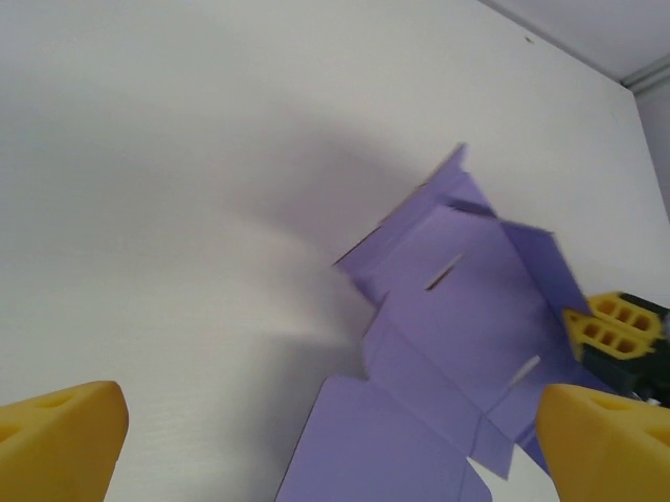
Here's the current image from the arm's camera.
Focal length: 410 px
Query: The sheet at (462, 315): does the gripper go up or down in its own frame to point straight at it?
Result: down
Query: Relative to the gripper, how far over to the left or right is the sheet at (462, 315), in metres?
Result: right: 0.086 m
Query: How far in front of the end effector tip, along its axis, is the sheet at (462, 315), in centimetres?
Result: 17.0 cm
